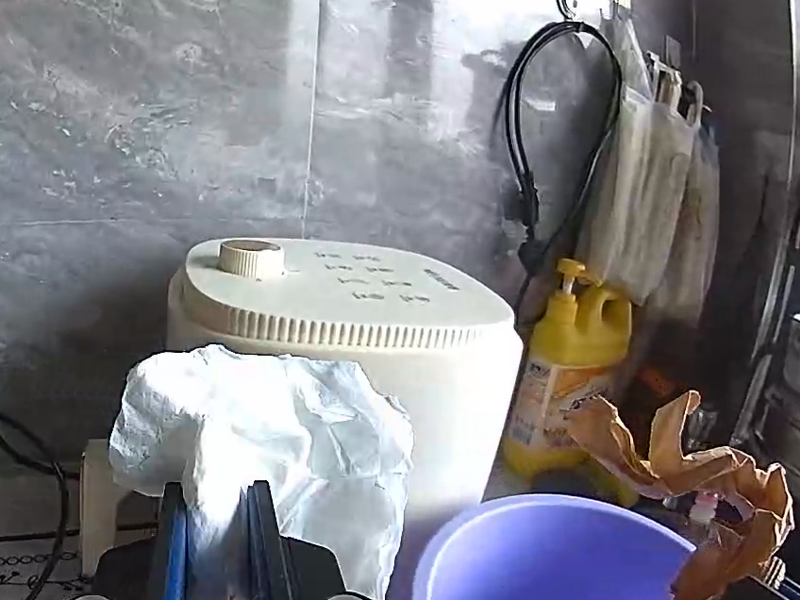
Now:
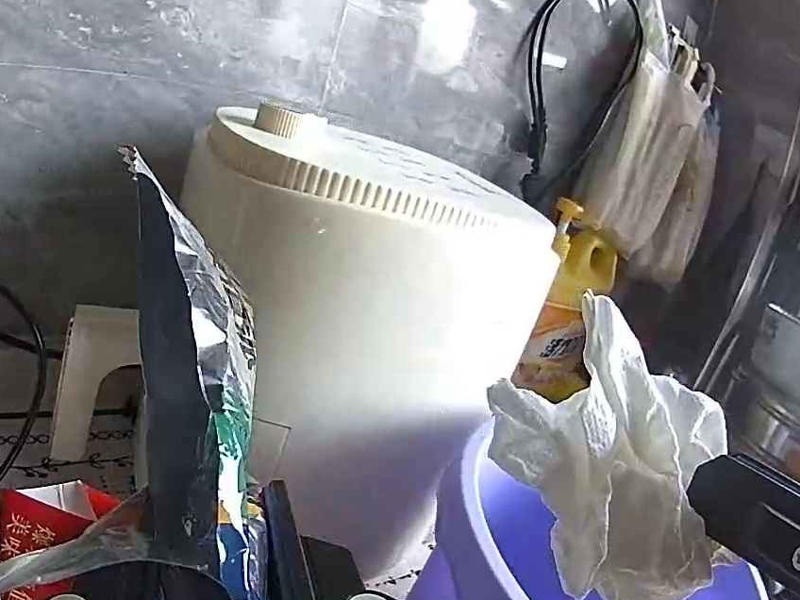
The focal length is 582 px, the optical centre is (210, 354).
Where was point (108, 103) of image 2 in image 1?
[101, 248]
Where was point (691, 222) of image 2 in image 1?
[702, 251]
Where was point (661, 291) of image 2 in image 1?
[685, 327]
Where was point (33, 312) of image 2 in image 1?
[53, 446]
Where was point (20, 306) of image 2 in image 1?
[39, 442]
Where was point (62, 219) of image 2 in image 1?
[76, 357]
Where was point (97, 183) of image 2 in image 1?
[104, 320]
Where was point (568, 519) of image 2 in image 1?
moved
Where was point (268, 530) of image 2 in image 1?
on the gripper
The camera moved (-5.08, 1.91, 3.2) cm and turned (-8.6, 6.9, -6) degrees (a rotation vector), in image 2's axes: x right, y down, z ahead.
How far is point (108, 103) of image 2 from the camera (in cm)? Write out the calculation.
Match in image 1: (101, 248)
Lens distortion: too large to triangulate
Estimated depth ≈ 37.3 cm
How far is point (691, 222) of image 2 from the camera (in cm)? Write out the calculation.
Match in image 1: (702, 251)
Lens distortion: too large to triangulate
Estimated depth ≈ 51.7 cm
